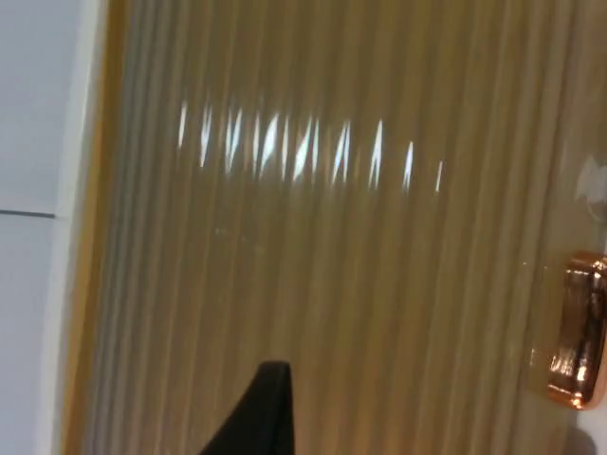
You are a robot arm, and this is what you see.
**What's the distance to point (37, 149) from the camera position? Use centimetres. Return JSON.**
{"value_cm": 44.3}

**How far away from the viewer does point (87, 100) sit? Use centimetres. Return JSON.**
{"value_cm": 45.9}

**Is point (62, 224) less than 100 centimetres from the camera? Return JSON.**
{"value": true}

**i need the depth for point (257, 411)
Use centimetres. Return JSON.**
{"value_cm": 9.7}

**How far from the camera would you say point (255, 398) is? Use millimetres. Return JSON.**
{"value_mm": 103}

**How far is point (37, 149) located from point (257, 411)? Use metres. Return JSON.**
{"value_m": 0.409}

